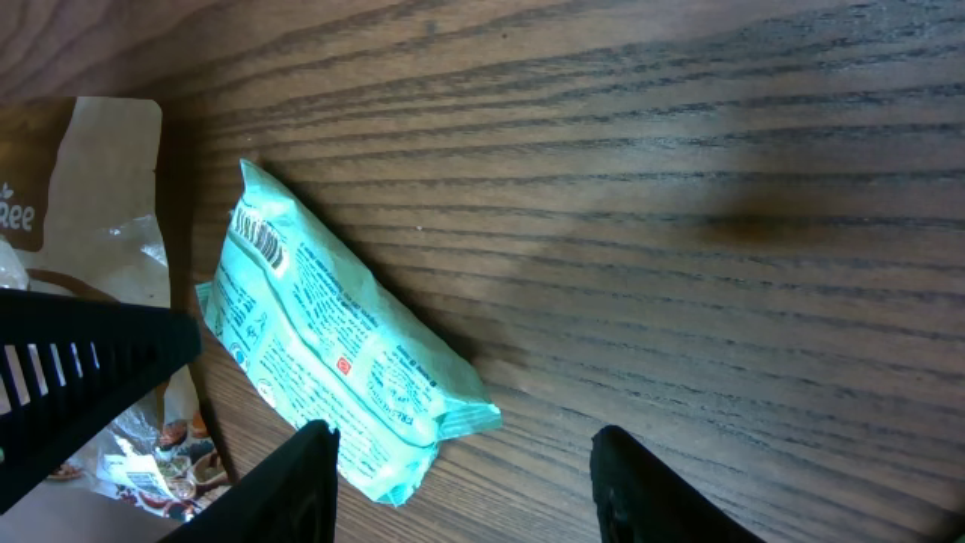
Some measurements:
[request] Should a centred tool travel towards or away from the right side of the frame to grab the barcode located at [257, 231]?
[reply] Away from
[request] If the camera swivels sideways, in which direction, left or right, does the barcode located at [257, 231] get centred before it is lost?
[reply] Left
